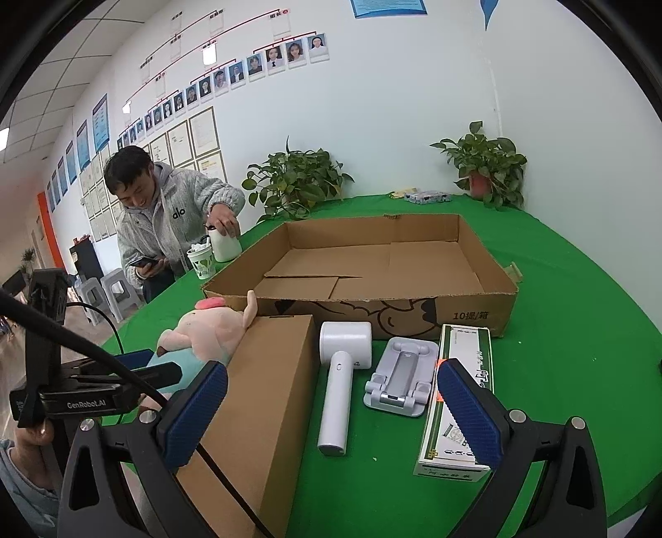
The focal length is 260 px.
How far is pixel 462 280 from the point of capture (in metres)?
0.452

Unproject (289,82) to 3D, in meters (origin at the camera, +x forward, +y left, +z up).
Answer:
(1.294, 0.300, 1.349)

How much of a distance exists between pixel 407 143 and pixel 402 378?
4.772 feet

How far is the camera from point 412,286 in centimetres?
46.4

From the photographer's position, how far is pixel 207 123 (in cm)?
155.7

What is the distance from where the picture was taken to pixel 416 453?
203mm

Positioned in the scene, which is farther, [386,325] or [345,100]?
[345,100]

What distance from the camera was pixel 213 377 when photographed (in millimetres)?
95

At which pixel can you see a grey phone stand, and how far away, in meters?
[399,381], 0.263 meters

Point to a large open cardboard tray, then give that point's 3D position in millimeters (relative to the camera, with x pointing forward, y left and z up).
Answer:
[476,315], at (295, -185, -40)

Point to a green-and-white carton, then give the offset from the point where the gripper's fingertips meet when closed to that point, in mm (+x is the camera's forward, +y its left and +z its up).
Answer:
(468,347), offset (133, -155, -37)

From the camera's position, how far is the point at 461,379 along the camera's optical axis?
0.304 feet

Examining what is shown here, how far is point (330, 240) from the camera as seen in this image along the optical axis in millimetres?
724

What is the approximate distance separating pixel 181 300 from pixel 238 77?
1785 mm

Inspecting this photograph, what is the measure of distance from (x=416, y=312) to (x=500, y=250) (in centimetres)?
43.8

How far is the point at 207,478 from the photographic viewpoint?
14.6 cm

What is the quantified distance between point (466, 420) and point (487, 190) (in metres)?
1.341

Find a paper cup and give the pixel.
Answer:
(202, 263)

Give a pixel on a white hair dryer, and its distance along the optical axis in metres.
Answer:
(341, 373), 0.277 metres

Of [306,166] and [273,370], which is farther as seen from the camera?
[306,166]

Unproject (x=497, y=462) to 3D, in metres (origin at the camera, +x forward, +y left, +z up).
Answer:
(0.053, -0.052, -0.056)

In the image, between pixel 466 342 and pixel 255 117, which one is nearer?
pixel 466 342

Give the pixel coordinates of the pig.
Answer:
(207,327)
